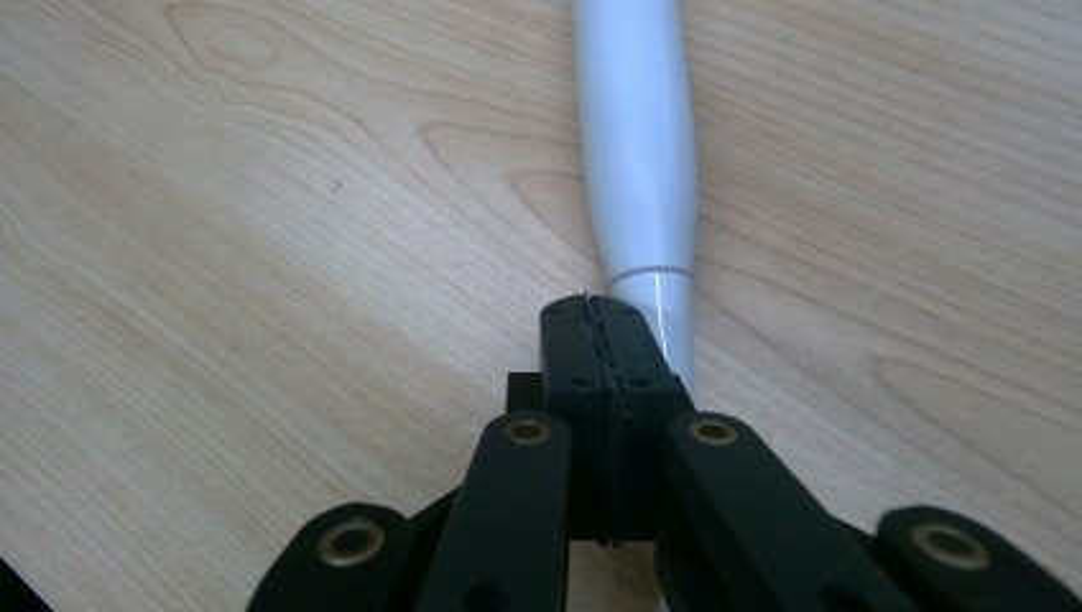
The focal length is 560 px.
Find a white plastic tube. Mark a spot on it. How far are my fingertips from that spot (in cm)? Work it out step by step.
Where the fingertips would meet: at (583, 337), depth: about 11.2 cm
White plastic tube: at (636, 128), depth: about 11.9 cm
Forward = object depth - fingertip depth = 11.9 - 11.2 = 0.7 cm
Right of the fingertips: about 1.2 cm
Down from the fingertips: about -4.5 cm
Distance = sqrt(forward^2 + right^2 + down^2) = sqrt(0.7^2 + 1.2^2 + (-4.5)^2) = 4.7 cm
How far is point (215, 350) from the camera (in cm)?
13.1
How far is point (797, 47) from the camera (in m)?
0.14
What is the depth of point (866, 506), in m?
0.10
